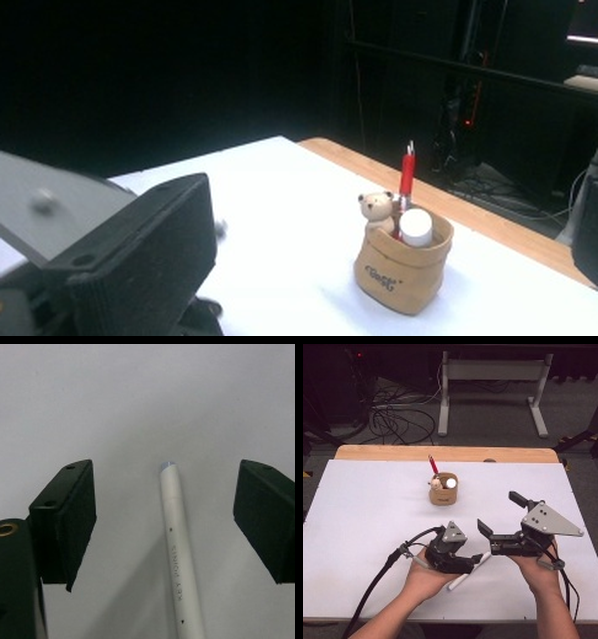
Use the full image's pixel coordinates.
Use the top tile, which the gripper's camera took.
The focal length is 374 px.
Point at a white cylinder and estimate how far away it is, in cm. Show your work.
Position in the image: (416, 228)
Endpoints: (415, 208), (415, 245)
Size in pixels = 245 - 208 = 37 px
Actual size ≈ 3.0 cm
Distance = focal length · actual size / size in pixels = 374 · 3.0 / 37 = 30.3 cm
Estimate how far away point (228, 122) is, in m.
1.375
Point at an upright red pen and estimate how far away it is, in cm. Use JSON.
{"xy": [406, 177], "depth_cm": 35.9}
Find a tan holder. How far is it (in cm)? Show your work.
Position in the image: (403, 266)
Endpoints: (364, 241), (443, 272)
Size in pixels = √((443 - 364)² + (272 - 241)²) = 85 px
Actual size ≈ 7.4 cm
Distance = focal length · actual size / size in pixels = 374 · 7.4 / 85 = 32.6 cm
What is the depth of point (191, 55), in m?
1.200
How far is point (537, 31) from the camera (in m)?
1.806
